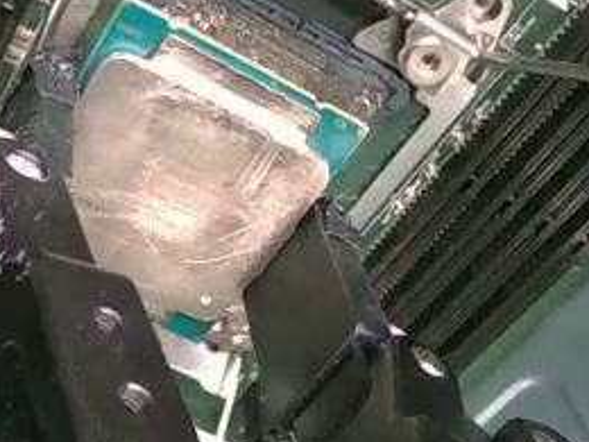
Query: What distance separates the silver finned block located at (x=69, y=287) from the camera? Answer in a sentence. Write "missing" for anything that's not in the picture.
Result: missing
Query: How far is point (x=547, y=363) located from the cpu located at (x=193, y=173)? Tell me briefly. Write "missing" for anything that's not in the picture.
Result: 4.3 in
